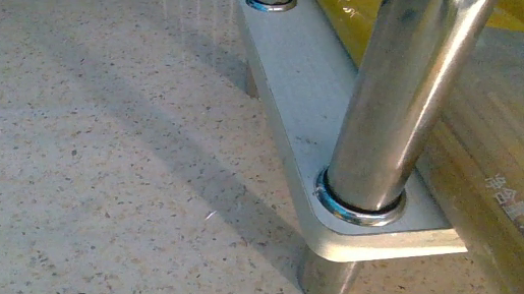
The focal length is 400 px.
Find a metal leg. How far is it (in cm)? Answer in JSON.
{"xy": [325, 279], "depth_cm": 16.5}
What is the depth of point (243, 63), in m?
0.318
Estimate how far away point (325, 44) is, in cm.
20.7
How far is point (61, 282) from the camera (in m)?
0.185
